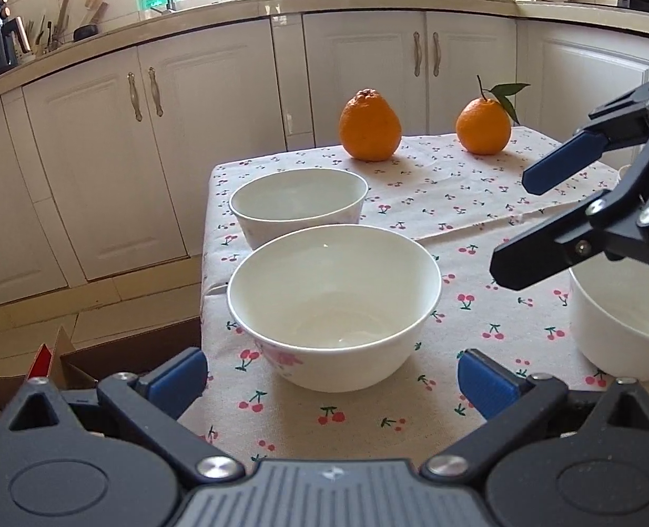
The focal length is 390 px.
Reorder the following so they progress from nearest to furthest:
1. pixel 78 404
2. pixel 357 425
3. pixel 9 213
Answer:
pixel 78 404 < pixel 357 425 < pixel 9 213

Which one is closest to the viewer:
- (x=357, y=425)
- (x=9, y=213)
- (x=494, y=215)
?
(x=357, y=425)

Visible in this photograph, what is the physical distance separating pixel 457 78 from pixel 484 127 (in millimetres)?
799

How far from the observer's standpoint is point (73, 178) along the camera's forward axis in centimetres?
96.9

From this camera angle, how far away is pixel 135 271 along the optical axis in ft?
3.875

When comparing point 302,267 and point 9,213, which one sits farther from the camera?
point 9,213

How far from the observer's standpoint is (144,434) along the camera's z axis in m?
0.069

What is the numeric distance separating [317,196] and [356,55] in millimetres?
872

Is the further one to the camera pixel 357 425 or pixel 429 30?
pixel 429 30

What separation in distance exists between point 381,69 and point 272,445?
44.11 inches

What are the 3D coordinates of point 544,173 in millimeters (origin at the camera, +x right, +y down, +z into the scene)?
(125, -51, 194)

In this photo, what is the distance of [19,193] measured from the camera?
0.925 metres

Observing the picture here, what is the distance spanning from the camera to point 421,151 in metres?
0.519

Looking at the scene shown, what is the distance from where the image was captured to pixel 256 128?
1.064m

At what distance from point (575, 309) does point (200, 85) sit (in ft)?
3.407

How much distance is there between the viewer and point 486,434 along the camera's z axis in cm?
6.7

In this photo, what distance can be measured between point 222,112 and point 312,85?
0.267m

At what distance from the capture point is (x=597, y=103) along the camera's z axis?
2.809 ft

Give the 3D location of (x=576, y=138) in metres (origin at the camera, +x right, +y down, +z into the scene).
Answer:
(0.141, -0.070, 0.180)

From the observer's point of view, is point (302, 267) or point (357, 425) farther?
point (302, 267)

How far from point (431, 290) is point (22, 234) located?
131.1cm

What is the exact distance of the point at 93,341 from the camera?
107.2cm

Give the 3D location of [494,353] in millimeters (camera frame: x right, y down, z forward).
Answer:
(102, 54, 215)
